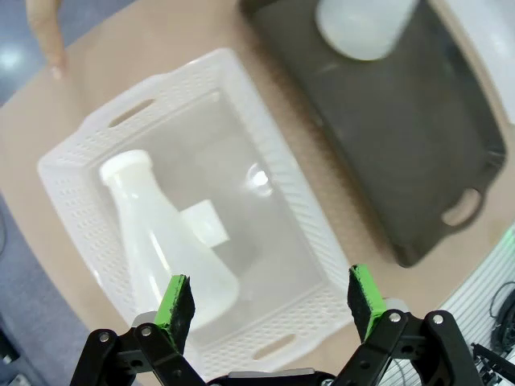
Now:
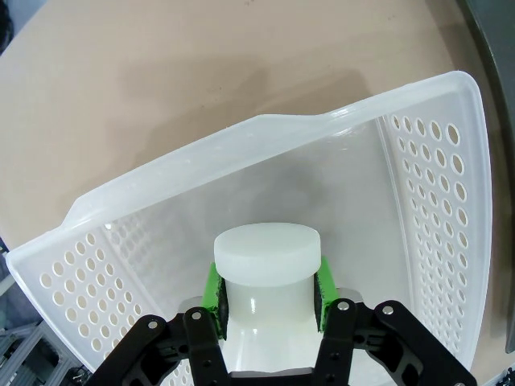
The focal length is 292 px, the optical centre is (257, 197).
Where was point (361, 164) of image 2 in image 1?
[215, 118]
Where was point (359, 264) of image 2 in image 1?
[228, 178]
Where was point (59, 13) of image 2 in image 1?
[67, 59]
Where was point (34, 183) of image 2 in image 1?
[41, 153]
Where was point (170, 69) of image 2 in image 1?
[123, 85]
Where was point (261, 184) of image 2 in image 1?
[166, 134]
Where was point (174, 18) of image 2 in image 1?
[125, 62]
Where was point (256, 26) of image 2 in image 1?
[161, 62]
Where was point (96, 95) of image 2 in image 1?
[86, 99]
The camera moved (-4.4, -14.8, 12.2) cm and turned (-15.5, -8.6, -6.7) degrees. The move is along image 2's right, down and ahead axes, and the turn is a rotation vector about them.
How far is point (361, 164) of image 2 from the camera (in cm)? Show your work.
Same point in image 1: (215, 118)
Lens distortion: too large to triangulate
Estimated depth ≈ 15.4 cm
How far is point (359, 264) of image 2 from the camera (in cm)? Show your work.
Same point in image 1: (228, 178)
Lens distortion: too large to triangulate
Estimated depth ≈ 17.8 cm
